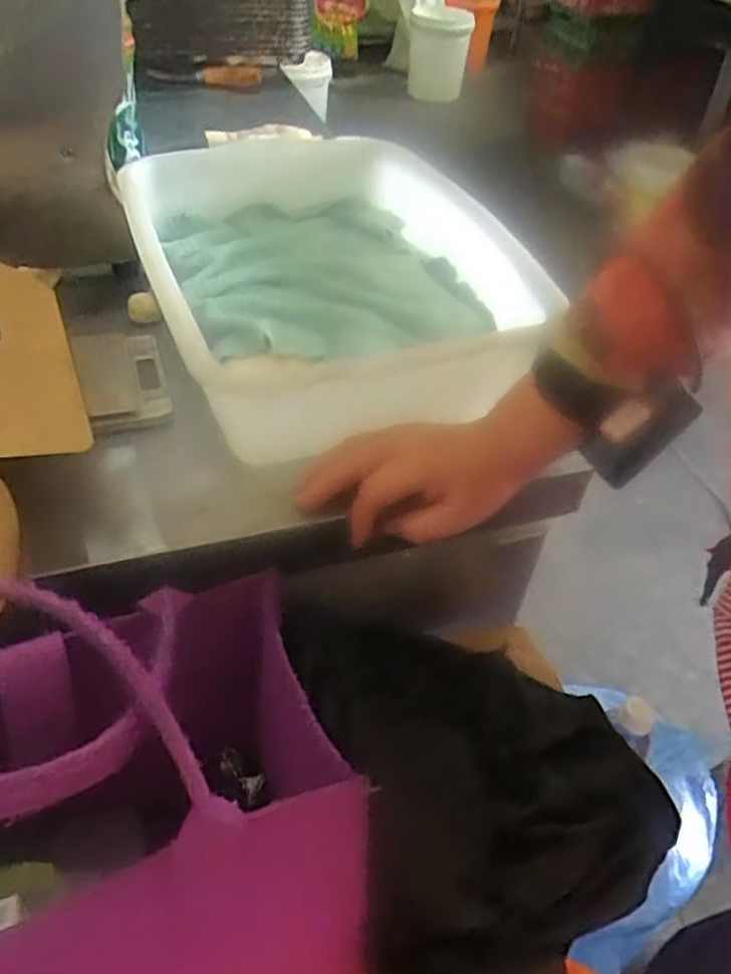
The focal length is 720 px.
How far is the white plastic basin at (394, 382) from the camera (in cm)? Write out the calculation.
Opposite edges: (157, 300), (568, 300)
Actual span: about 33.7 cm
Span in the image = 568 - 157 = 411 px
Depth = focal length * actual span / span in the image = 720 * 33.7 / 411 = 59.0 cm
